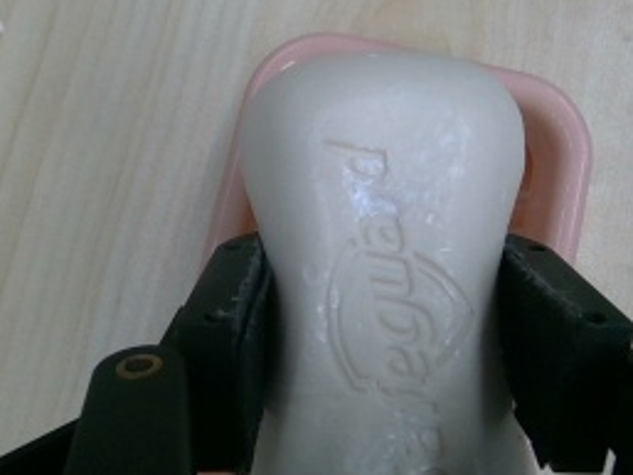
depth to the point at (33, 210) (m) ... 0.163
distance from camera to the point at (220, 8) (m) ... 0.164
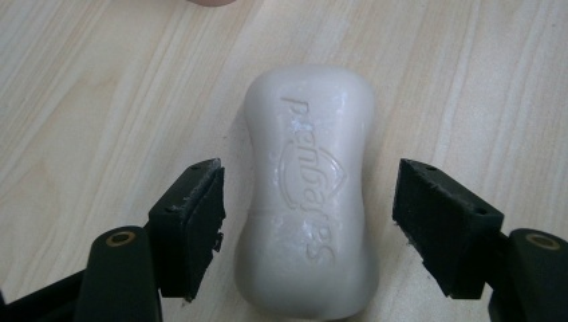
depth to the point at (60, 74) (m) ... 0.149
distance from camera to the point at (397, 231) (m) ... 0.121
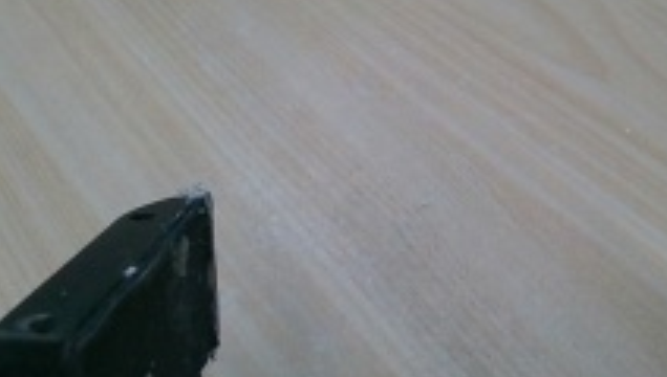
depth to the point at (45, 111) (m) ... 0.173
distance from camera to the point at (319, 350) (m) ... 0.136
